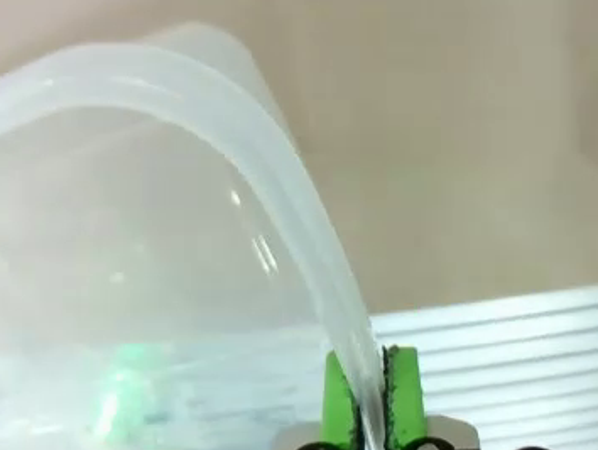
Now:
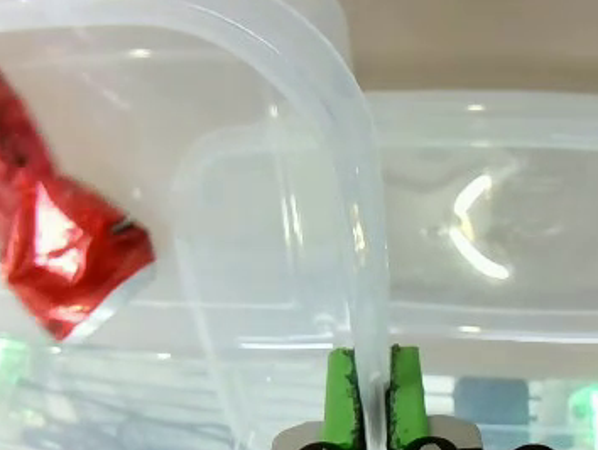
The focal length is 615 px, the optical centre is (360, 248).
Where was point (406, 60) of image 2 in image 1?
out of view
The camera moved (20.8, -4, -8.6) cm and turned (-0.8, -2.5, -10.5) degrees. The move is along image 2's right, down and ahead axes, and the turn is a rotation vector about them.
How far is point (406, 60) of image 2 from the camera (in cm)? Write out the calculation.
In image 1: out of view, so can't triangulate
Estimated depth: about 30.2 cm
